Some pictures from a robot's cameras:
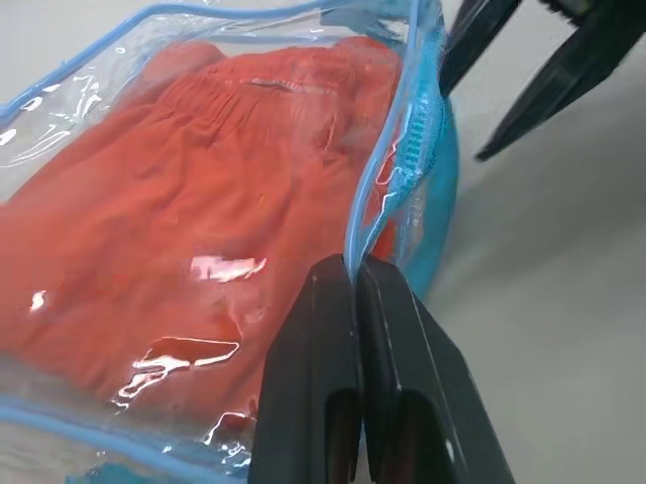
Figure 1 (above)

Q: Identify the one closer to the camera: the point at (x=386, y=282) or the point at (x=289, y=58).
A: The point at (x=386, y=282)
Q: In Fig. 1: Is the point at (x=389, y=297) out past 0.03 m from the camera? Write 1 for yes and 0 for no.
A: 1
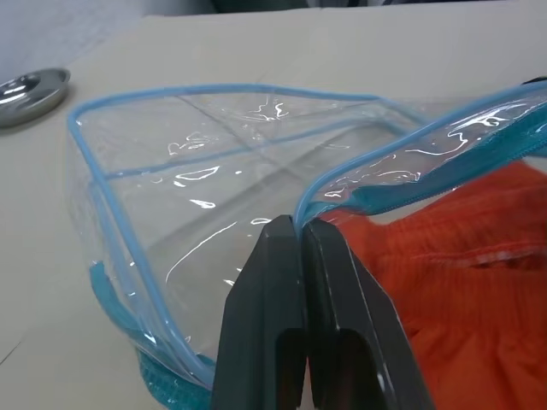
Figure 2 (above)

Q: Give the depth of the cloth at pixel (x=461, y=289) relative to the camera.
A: 0.151 m
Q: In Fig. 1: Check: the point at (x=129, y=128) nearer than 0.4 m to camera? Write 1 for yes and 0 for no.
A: 1
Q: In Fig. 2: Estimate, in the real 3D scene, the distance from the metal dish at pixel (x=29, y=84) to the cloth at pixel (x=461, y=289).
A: 0.641 m
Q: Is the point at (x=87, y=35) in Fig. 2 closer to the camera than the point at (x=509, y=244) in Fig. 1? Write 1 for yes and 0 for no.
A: 0
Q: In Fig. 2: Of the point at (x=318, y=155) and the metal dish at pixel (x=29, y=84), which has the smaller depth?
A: The point at (x=318, y=155)
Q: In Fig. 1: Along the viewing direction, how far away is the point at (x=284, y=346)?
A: 0.063 m
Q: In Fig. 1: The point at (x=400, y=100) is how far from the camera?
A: 0.115 m
